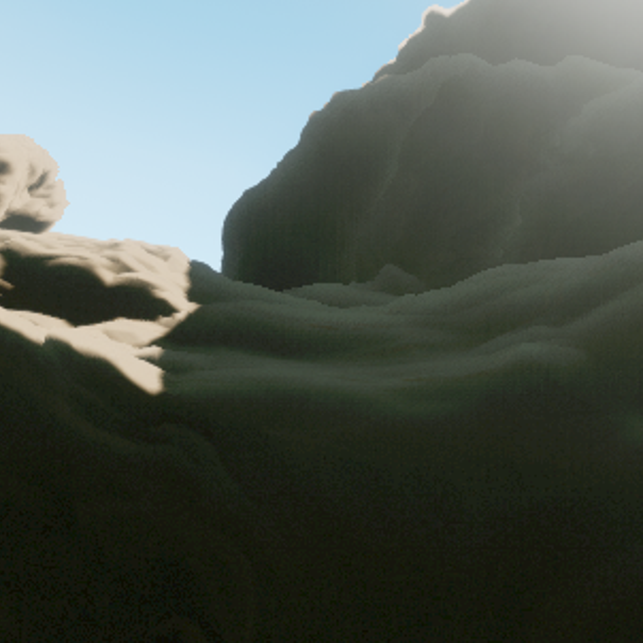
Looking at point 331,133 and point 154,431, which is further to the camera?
point 331,133

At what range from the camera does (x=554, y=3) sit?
4331 cm

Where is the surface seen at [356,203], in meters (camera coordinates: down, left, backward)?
(-5.69, -1.76, -32.16)

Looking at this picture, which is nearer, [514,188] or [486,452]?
[486,452]

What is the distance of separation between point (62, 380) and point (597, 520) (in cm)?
797

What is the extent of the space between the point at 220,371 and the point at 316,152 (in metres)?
22.8

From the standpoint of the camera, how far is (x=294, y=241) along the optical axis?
32.8 m

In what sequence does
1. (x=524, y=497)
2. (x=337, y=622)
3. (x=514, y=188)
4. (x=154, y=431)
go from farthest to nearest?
(x=514, y=188)
(x=154, y=431)
(x=337, y=622)
(x=524, y=497)

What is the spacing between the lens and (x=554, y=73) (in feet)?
96.6

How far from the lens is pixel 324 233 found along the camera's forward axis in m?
32.3

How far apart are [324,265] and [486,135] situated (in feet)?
32.6

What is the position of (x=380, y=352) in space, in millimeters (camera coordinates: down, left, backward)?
(518, -1159, -12921)

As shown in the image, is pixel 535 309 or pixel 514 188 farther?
pixel 514 188

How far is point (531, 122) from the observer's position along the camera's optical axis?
27.5 meters

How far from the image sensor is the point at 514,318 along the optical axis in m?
13.1

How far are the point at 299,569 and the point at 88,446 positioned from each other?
157 inches

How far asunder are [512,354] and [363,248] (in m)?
20.4

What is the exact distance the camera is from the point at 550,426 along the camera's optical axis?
9.04 metres

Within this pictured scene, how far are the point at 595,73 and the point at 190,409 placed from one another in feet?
89.0

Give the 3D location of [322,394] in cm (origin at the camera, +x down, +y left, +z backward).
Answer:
(98, -9, -1015)

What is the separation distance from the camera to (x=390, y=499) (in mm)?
8723

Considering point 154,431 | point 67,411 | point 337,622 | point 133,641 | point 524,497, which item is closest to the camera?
point 524,497

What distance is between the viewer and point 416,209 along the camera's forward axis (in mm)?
27562
